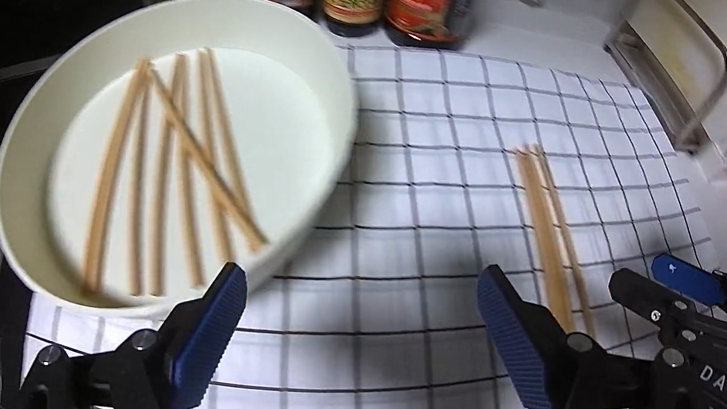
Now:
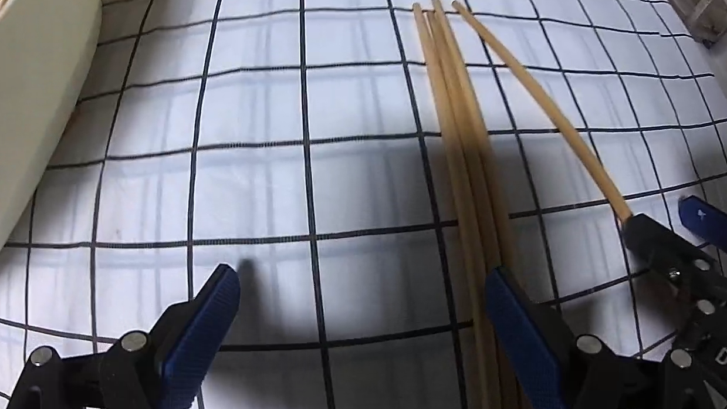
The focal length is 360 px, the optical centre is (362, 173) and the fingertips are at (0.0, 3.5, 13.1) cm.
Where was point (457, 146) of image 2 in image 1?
[540, 234]
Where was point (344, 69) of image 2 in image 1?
[487, 189]
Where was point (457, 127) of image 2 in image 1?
[542, 225]
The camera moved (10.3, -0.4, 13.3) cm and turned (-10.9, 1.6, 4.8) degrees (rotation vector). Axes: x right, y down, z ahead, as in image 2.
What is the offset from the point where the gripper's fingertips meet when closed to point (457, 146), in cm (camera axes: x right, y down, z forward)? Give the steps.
Match in image 1: (540, 234)
Lens distortion: too large to triangulate
Depth by eye ≈ 14.7 cm
Right of the camera ≈ 4.0 cm
Down from the camera ≈ -1.2 cm
From the fingertips = (right, down, depth) − fingertips = (4.0, -1.2, 14.7) − (0.0, 3.5, 13.1) = (4.0, -4.7, 1.6) cm
Between the fingers? no
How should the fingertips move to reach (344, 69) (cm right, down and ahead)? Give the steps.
Match in image 1: (487, 189)
Lens distortion: too large to triangulate
Depth by eye ≈ 15.9 cm
Right of the camera ≈ -0.8 cm
Down from the camera ≈ -4.8 cm
From the fingertips = (right, down, depth) − fingertips = (-0.8, -4.8, 15.9) − (0.0, 3.5, 13.1) = (-0.8, -8.3, 2.8) cm
Between the fingers? no
